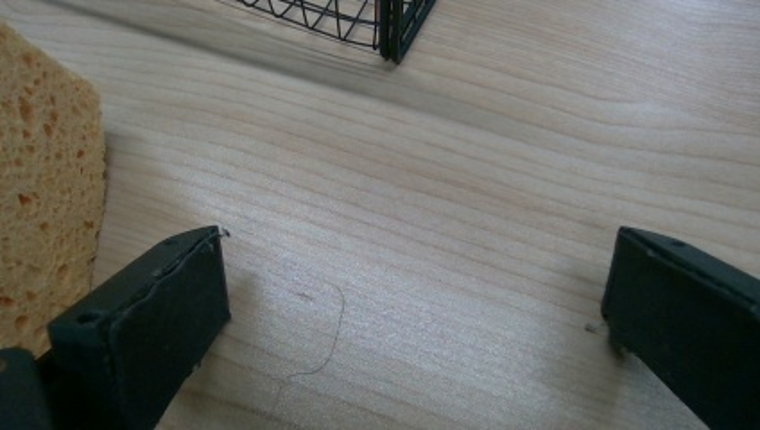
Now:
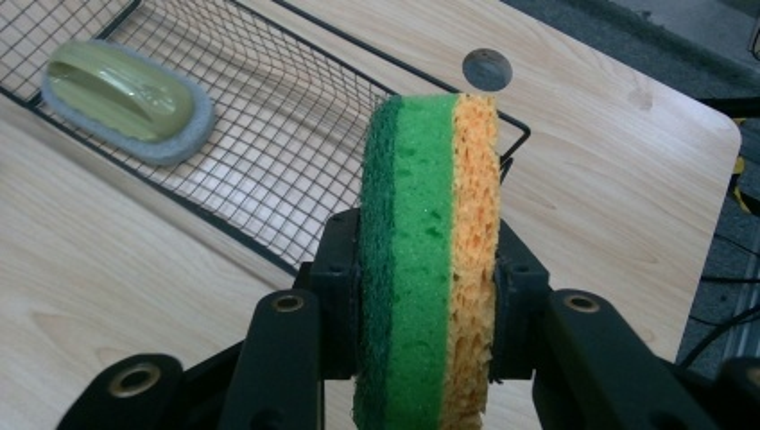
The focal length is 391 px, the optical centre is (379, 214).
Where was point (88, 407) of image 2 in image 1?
on the gripper
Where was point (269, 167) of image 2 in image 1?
out of view
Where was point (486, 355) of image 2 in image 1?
moved
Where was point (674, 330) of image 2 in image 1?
out of view
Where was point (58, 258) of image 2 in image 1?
out of view
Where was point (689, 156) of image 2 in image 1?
out of view
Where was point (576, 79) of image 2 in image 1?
out of view
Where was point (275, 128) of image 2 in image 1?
out of view
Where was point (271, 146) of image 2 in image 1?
out of view
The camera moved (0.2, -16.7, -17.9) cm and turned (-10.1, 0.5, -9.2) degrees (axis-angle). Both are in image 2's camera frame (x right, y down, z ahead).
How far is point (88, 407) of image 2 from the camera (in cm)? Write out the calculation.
In image 1: it moves with the camera, so can't triangulate
Depth by eye ≈ 5.2 cm
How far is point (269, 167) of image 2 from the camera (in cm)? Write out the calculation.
In image 1: out of view, so can't triangulate
Depth by eye ≈ 33.3 cm
